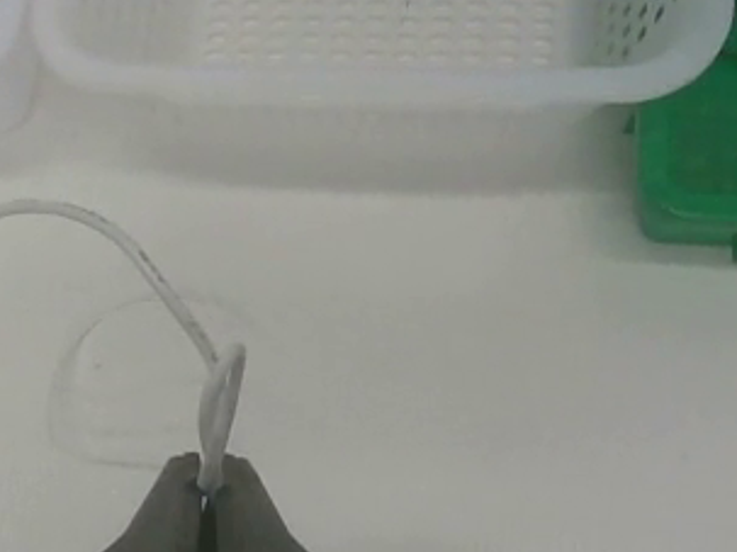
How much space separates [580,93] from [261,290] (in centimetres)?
16.7

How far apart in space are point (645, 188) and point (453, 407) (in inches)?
4.65

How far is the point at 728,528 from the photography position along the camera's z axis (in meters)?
0.404

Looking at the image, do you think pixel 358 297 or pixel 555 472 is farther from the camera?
pixel 358 297

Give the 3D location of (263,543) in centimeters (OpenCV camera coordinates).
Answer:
(-1.1, 2.9, 10.2)

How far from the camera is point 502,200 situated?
46.0 centimetres

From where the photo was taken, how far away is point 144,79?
367mm

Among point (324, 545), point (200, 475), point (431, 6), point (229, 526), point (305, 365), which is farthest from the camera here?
point (431, 6)

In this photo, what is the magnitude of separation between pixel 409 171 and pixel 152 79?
0.474 ft

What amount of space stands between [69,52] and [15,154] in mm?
124

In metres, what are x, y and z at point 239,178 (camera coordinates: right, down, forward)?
(-0.064, -0.047, 0.468)

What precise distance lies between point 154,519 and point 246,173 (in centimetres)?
36.9

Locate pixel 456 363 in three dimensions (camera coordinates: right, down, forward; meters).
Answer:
(0.038, 0.040, 0.432)

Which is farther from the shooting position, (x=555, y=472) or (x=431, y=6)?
(x=431, y=6)

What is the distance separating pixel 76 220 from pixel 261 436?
5.74 inches

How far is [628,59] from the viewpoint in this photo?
1.379 feet

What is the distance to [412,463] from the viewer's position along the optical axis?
41.6cm

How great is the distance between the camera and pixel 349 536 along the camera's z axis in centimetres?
40.5

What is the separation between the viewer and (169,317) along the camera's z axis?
17.44 inches

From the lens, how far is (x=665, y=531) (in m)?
0.404

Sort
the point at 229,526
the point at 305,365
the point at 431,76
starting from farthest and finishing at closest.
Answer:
the point at 305,365 → the point at 431,76 → the point at 229,526

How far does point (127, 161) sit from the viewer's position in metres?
0.474

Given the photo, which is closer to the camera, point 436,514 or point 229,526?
point 229,526
